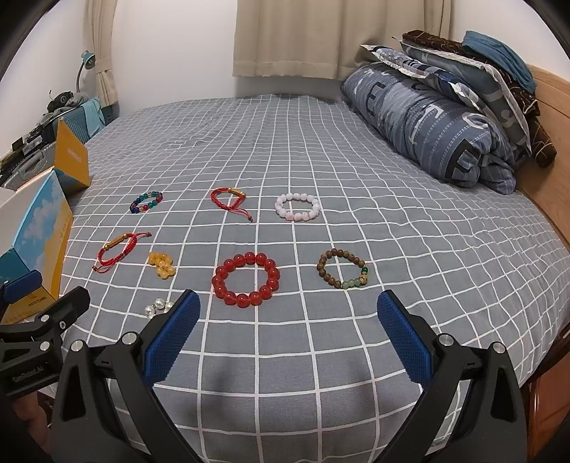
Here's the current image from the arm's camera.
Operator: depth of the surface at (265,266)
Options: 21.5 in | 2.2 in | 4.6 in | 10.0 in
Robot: 10.0 in
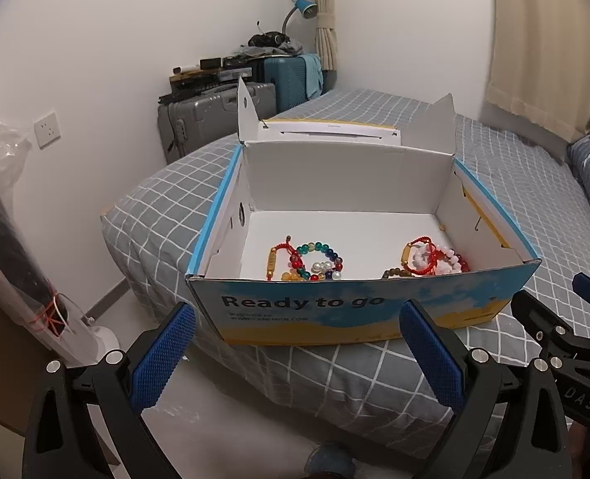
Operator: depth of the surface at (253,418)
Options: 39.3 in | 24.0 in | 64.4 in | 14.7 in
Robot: 24.0 in
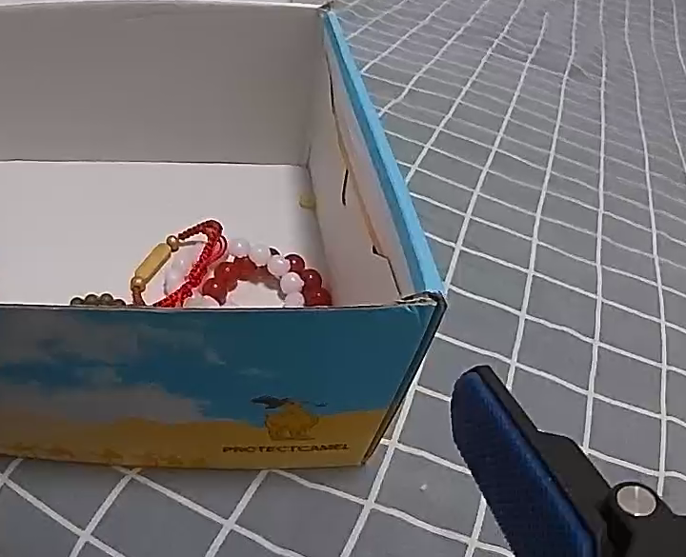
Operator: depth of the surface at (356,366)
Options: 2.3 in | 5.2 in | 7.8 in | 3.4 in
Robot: 7.8 in
